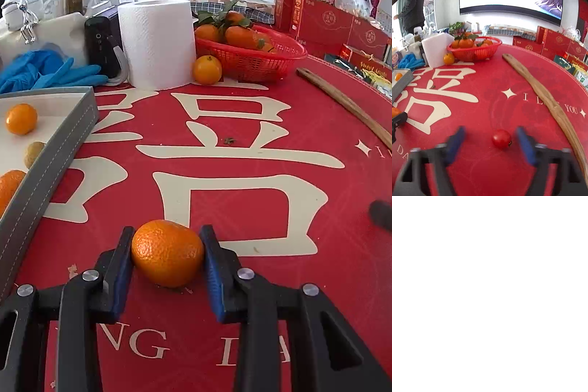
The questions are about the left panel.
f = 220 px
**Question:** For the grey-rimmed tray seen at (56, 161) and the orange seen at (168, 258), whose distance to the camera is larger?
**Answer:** I think the grey-rimmed tray.

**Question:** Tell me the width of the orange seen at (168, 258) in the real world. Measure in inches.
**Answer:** Approximately 1.3 inches.

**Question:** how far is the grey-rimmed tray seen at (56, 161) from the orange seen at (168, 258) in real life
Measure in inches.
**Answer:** Close to 4.4 inches.

